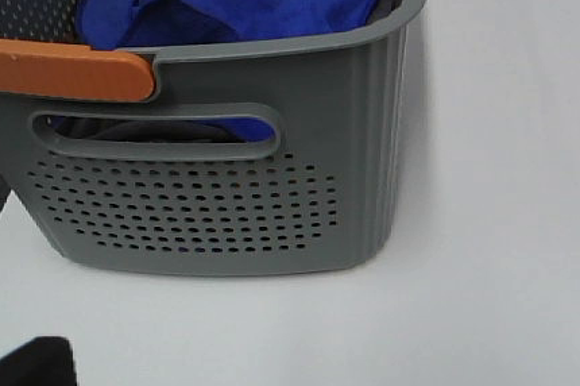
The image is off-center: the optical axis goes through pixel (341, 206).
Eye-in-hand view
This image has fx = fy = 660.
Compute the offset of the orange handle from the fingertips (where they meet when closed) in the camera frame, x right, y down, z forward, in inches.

(-5.1, -3.7, 6.4)

